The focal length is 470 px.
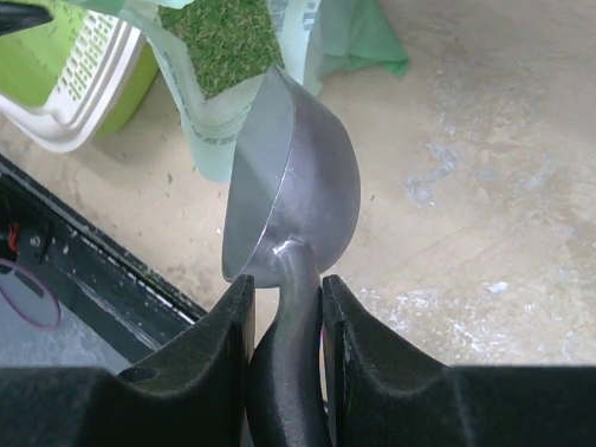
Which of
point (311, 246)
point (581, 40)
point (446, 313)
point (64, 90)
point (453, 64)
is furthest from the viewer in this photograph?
point (64, 90)

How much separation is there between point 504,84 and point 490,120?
0.030 metres

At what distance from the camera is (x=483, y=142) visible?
1.322 ft

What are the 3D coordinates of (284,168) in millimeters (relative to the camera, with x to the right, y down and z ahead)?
(-5, -19, 161)

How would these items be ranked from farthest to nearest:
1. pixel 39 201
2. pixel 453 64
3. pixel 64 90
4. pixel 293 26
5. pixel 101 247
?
pixel 39 201 → pixel 101 247 → pixel 64 90 → pixel 453 64 → pixel 293 26

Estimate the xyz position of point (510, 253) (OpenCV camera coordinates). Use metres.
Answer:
(0.185, 0.026, 0.404)

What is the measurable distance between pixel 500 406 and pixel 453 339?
433 millimetres

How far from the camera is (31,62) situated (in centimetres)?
62.1

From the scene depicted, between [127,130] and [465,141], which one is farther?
[127,130]

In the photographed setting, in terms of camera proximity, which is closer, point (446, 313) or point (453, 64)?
point (453, 64)

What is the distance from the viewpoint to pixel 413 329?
449mm

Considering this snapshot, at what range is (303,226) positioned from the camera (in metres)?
0.162

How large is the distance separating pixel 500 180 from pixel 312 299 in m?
0.319

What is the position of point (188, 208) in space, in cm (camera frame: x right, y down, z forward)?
(-12.9, -1.7, 54.7)

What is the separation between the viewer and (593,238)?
376 millimetres

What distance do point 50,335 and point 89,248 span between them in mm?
167

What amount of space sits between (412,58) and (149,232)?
0.365m

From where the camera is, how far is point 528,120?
0.386 metres

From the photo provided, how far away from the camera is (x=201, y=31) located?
1.332ft

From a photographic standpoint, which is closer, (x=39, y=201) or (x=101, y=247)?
(x=101, y=247)

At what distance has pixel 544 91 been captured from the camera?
378 mm

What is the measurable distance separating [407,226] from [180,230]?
27.1 centimetres

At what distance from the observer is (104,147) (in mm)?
592
